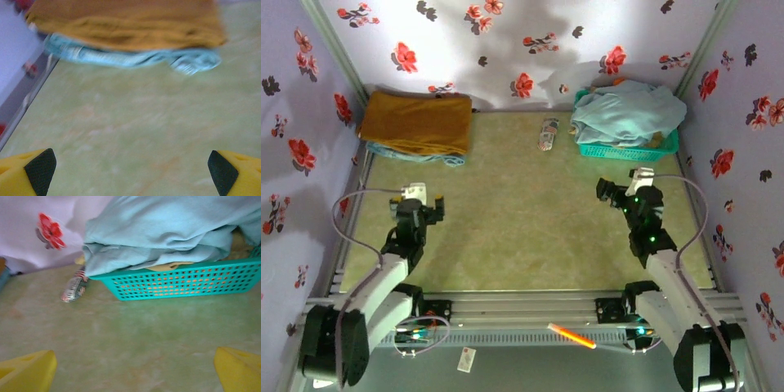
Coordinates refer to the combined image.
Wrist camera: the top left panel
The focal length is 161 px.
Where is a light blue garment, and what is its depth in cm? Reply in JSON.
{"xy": [134, 59], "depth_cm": 31.0}
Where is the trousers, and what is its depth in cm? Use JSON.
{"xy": [127, 22], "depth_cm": 27.1}
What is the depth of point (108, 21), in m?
0.279
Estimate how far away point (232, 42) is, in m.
0.315
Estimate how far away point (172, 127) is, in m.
0.224
